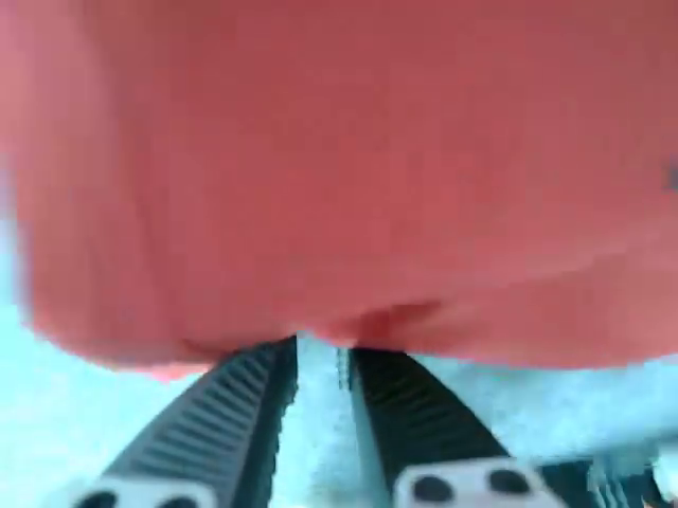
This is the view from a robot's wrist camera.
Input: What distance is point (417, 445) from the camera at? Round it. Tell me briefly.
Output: About 9 centimetres.
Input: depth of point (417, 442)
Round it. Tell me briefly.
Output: About 9 centimetres from the camera.
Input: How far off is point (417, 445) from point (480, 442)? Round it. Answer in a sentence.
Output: It's about 1 centimetre.
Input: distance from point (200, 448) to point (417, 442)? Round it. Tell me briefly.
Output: About 4 centimetres, straight-line.
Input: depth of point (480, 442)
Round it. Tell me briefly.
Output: 9 centimetres from the camera.
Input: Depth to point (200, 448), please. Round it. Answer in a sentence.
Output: The camera is 9 centimetres from point (200, 448).
